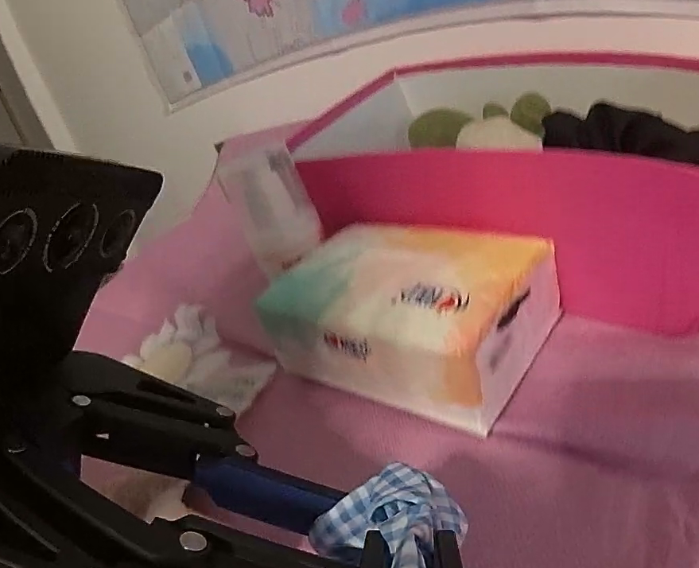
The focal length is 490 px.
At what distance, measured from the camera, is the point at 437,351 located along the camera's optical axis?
0.597 feet

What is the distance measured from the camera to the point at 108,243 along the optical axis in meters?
0.13

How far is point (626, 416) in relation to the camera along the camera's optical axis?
17.9cm

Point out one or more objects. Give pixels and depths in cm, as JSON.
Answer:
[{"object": "blue checked scrunchie", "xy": [401, 497], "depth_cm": 13.1}, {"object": "white bottle", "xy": [270, 203], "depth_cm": 27.3}, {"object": "pastel tissue box", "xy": [409, 322], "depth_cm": 19.4}, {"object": "open pink box", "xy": [529, 211], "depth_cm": 21.6}, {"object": "green-and-white plush", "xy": [489, 127], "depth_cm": 33.6}]

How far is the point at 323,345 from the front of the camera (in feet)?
0.76

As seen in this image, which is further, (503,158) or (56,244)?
(503,158)

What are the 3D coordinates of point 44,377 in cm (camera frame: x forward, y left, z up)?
(12.8, 9.3, -2.1)

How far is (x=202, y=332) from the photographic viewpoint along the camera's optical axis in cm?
36.3

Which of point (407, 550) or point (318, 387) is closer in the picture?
point (407, 550)

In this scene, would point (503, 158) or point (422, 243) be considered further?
point (422, 243)

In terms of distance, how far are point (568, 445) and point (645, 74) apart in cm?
25.9

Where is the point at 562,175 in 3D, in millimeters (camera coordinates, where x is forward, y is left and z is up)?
(191, -86, 50)

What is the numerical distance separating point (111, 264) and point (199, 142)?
767 mm

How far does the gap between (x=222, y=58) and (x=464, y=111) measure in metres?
0.42

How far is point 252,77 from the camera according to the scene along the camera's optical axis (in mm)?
635

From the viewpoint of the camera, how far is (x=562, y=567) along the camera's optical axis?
14.1cm

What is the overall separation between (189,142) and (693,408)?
0.88 m

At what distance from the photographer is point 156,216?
1210mm
